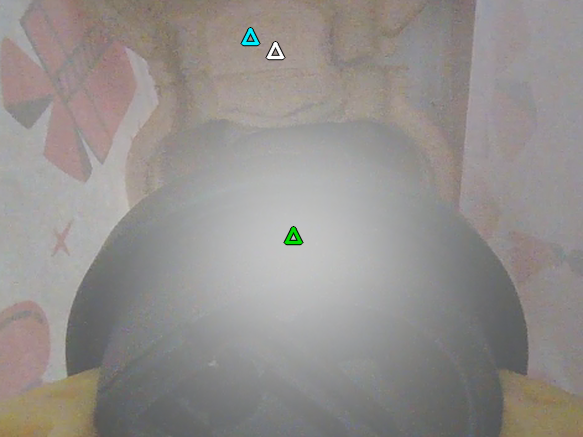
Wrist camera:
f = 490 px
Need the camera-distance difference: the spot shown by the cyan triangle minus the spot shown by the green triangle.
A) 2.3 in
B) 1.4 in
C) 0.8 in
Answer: A) 2.3 in
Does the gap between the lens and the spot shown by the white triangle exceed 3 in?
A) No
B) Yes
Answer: B) Yes
